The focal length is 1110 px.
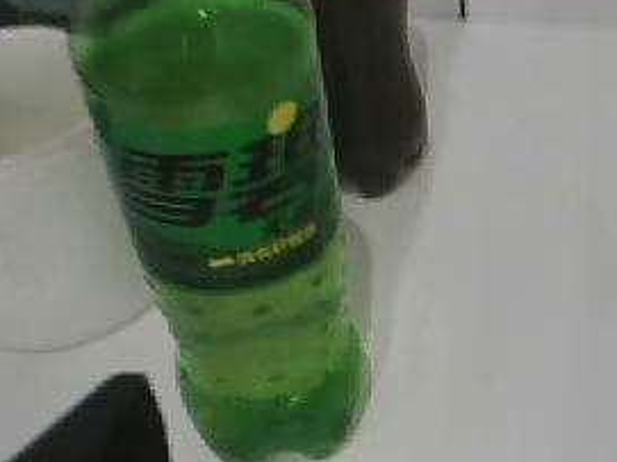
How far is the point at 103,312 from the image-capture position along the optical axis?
402 millimetres

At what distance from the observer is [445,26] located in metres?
0.532

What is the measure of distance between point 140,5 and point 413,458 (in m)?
0.169

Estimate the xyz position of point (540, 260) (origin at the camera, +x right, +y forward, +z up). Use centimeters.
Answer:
(8.5, 40.6, -1.1)

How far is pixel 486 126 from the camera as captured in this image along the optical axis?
1.541 ft

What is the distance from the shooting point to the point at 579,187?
432 mm

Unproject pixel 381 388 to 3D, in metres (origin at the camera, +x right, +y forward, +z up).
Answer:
(0.024, 0.376, -0.053)

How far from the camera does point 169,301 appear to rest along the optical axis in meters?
0.316

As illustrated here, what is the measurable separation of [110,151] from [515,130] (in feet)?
0.738

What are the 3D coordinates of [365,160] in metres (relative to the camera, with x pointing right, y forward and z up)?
(0.022, 0.438, 0.028)

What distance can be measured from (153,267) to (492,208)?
0.166 metres

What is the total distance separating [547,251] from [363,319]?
0.074 m

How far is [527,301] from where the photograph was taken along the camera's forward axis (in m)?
0.392

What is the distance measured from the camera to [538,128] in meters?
0.464

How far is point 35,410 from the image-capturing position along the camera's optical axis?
389 mm

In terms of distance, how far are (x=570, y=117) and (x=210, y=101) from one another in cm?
24.1

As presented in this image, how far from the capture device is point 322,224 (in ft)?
1.006

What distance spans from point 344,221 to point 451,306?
0.206 feet
